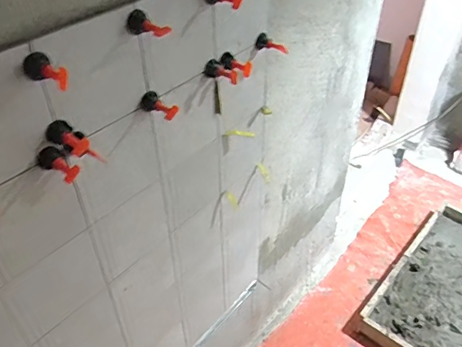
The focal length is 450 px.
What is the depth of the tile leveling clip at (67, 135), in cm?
56.9
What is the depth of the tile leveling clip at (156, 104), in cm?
66.1
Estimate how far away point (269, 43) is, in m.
0.810
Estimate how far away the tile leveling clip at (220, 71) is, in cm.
75.3
